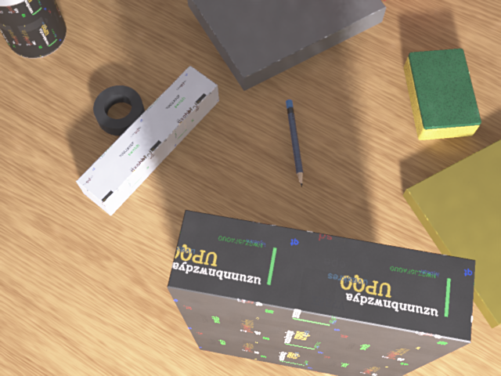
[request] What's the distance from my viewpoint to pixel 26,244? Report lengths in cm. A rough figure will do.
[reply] 71
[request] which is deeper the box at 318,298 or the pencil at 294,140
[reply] pencil
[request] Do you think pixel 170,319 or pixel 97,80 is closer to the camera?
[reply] pixel 170,319
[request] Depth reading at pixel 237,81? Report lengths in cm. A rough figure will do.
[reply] 78
